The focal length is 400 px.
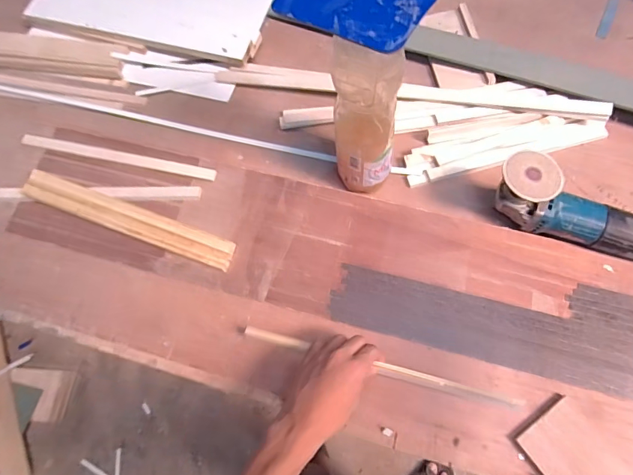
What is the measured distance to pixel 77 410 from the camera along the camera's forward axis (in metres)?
1.411

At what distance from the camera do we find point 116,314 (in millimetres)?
617

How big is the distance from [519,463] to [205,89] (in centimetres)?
77.6

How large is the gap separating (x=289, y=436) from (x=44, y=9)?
0.945 m

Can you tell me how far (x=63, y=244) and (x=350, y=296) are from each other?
1.528ft

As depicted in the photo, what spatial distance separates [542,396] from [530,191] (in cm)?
26.8

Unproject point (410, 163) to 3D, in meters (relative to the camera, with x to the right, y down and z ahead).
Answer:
(0.159, -0.125, 0.666)

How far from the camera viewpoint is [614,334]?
21.11 inches

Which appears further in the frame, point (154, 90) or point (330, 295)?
point (154, 90)

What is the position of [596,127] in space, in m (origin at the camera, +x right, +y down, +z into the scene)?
(0.484, -0.190, 0.664)

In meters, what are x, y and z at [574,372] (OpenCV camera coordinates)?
(0.347, 0.180, 0.531)

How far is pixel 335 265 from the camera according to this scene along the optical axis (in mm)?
611

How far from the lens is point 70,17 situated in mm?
826

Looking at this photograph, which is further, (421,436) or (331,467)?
(331,467)

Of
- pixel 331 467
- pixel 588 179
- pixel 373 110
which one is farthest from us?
pixel 331 467

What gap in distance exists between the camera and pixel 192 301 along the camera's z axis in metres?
0.614

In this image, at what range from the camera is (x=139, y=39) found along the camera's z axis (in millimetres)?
809

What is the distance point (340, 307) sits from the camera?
59.3cm

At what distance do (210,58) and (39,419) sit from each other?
52.47 inches

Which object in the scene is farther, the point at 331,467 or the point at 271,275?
the point at 331,467

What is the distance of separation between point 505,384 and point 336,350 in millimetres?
241

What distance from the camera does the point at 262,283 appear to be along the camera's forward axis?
0.614 meters

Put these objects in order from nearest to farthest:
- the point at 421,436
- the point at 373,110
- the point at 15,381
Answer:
the point at 373,110, the point at 421,436, the point at 15,381
